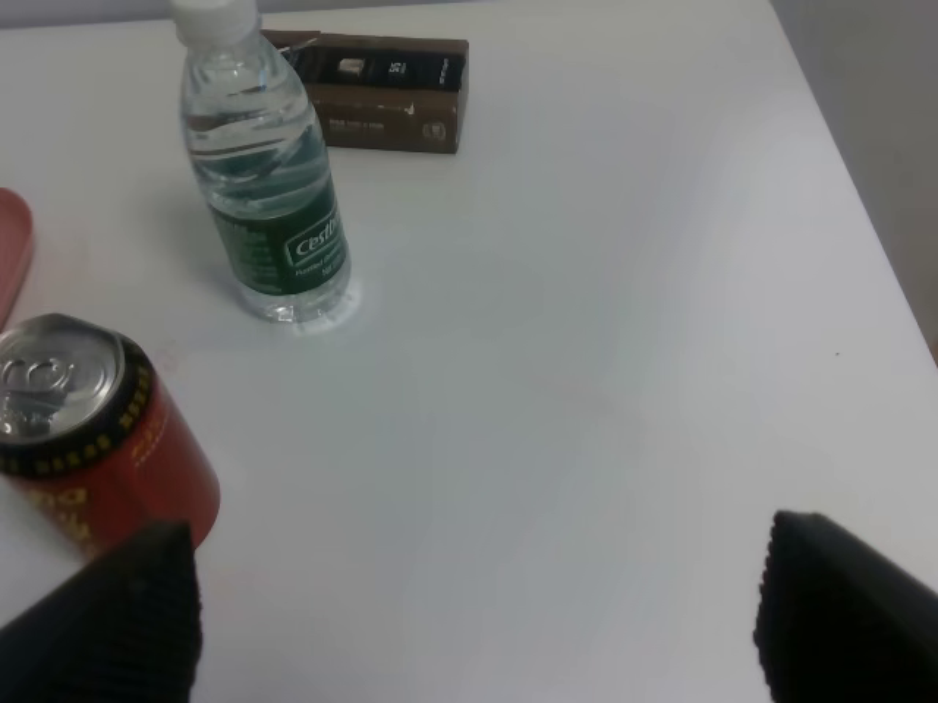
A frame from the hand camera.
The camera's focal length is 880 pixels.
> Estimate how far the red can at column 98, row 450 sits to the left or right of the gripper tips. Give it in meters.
0.131 meters to the left.
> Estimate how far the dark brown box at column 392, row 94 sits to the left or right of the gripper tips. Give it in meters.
0.046 meters to the left.
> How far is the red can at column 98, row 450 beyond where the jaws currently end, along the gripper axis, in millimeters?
175 millimeters.
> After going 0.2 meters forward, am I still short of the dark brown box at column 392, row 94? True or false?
True.
